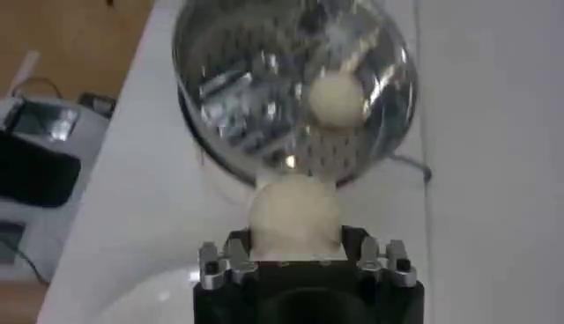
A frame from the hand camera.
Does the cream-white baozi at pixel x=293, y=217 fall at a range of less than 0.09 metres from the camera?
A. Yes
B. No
B. No
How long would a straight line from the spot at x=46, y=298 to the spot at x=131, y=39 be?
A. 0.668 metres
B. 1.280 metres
B. 1.280 metres
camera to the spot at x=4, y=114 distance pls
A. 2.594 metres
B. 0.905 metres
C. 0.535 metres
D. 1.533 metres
B. 0.905 metres
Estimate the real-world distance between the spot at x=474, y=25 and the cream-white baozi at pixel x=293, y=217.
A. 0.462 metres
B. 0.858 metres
B. 0.858 metres
